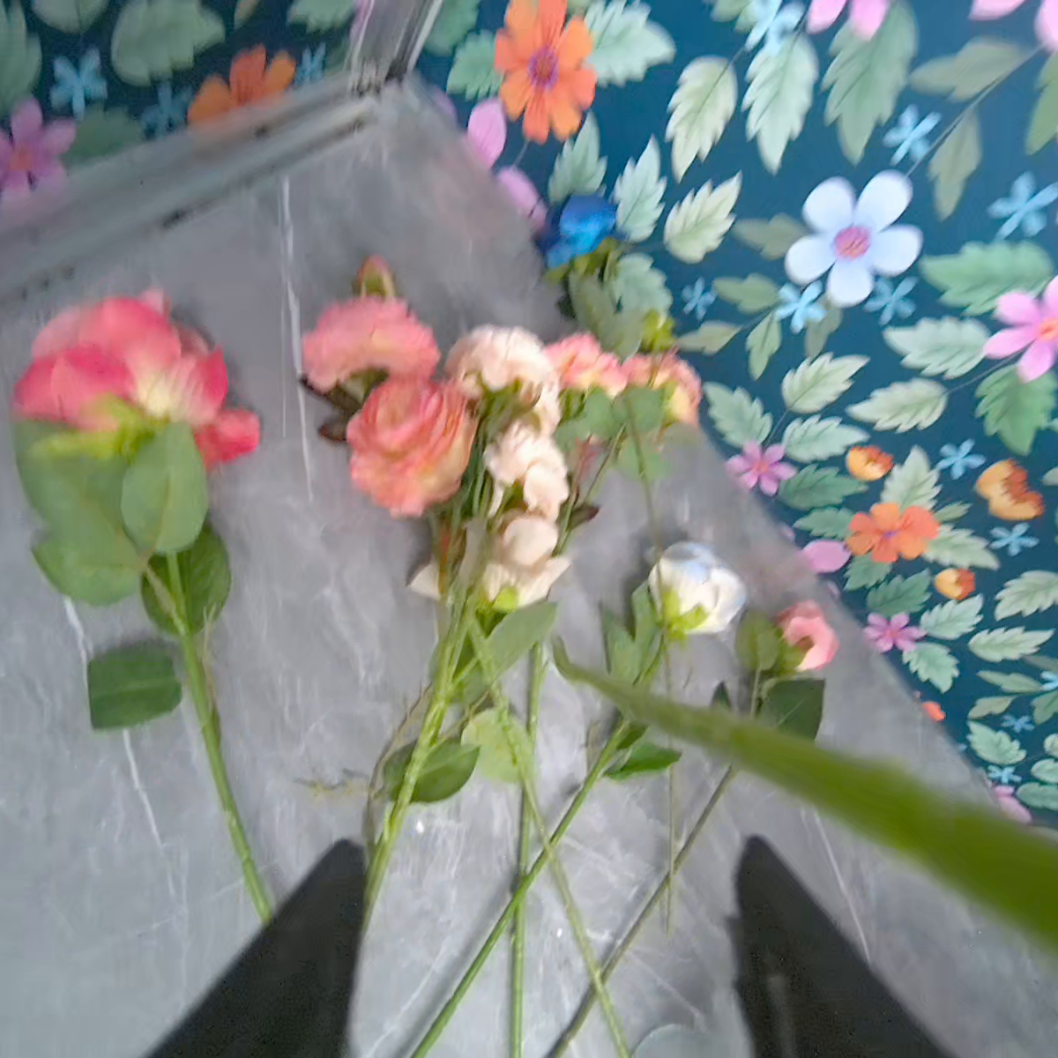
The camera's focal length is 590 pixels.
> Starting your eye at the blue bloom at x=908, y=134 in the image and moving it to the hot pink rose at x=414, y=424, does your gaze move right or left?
left
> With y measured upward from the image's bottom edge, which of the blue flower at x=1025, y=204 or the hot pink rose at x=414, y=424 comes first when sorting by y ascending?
the hot pink rose
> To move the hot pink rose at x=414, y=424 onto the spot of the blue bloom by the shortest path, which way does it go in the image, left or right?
right
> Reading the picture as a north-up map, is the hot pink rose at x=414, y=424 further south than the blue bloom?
yes
